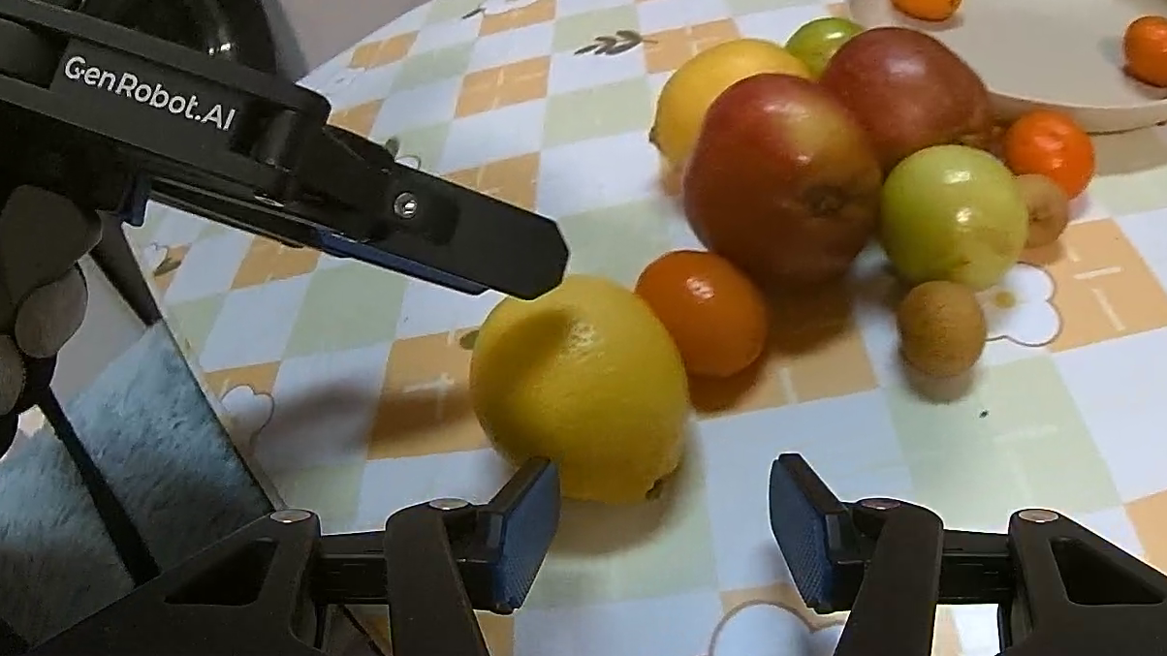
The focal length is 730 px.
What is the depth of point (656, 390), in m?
0.175
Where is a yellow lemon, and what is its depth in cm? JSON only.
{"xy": [575, 374], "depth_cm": 16.8}
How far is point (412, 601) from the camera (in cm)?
7.1
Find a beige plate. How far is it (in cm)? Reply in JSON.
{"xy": [1043, 19], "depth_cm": 33.4}
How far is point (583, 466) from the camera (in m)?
0.170
